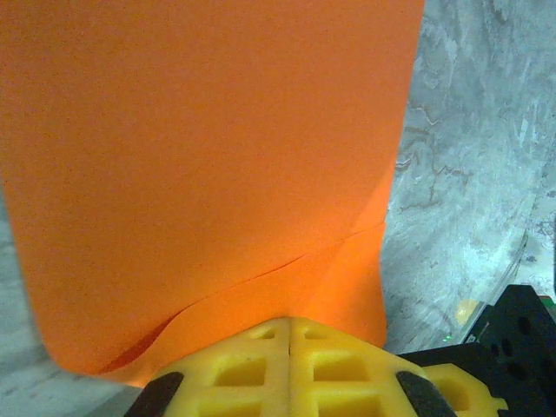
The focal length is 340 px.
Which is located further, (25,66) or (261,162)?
(261,162)

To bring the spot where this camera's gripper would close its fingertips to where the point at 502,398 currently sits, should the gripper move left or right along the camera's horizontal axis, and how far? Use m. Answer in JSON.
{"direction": "right", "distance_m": 0.068}

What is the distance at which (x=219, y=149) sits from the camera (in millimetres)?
62

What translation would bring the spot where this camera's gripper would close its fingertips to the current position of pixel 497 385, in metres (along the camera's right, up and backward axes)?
(0.068, -0.022, -0.016)

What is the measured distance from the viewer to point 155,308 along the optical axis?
6.2cm

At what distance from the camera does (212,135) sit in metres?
0.06

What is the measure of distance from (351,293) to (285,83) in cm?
7.6

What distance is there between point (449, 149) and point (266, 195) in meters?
0.12

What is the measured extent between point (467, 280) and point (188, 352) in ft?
0.87

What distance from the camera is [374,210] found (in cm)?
11.4

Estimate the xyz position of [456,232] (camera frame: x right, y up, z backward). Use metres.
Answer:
(0.106, -0.014, -0.206)

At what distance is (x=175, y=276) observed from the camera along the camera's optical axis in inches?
2.48

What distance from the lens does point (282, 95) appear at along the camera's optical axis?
0.07 meters

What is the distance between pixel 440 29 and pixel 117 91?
11.2 centimetres

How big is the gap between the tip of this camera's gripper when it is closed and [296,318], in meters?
0.009

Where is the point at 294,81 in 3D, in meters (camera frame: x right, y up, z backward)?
(0.003, 0.027, -0.071)

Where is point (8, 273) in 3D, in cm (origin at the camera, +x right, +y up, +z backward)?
(-3.5, -0.8, -4.3)

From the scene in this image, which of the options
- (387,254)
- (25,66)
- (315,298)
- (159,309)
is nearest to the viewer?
(25,66)

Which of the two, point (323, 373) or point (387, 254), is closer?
point (323, 373)

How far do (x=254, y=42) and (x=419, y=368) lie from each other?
6.8cm

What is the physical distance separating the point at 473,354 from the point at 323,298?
61 millimetres

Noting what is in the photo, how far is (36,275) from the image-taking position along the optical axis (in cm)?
4.6

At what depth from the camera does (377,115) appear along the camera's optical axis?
0.324 feet

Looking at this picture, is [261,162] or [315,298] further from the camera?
[315,298]

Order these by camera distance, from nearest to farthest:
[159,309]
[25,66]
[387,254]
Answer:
[25,66]
[159,309]
[387,254]

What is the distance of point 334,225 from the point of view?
0.322 feet

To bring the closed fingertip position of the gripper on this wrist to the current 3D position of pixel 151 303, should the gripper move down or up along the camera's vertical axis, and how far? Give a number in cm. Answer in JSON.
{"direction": "up", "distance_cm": 1.8}
